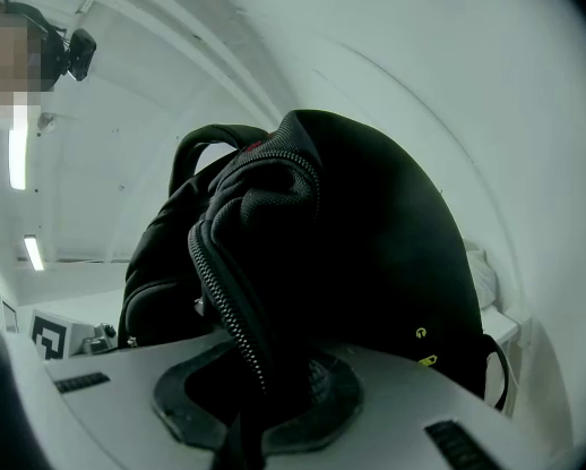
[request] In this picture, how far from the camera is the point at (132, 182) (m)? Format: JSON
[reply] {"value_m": 1.94}
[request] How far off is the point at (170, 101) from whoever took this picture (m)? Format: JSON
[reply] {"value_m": 1.39}
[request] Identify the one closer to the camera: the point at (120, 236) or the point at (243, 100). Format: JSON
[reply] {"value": "point at (243, 100)"}
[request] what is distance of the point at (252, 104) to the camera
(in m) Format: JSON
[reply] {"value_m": 1.55}
